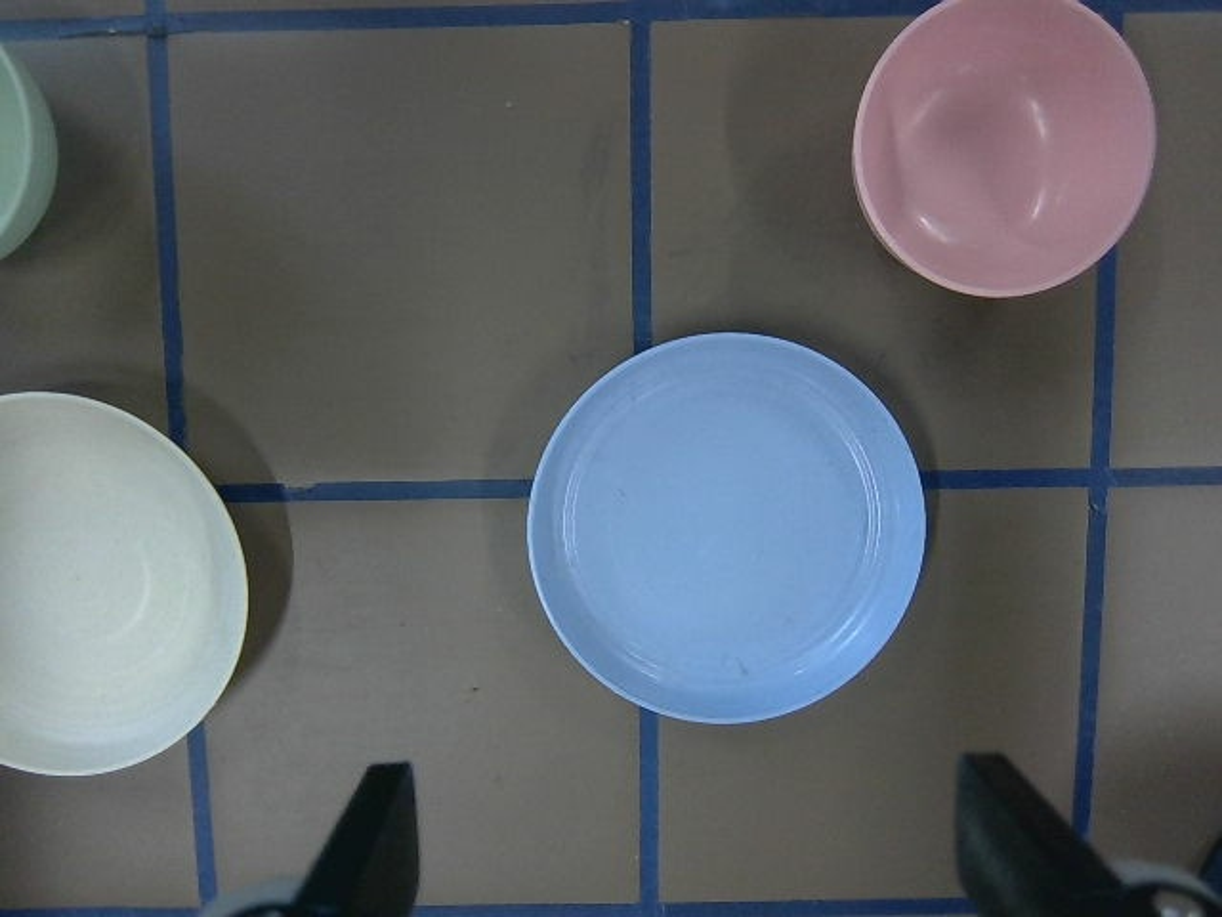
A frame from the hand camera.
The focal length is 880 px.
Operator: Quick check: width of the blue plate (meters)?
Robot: 0.205 m
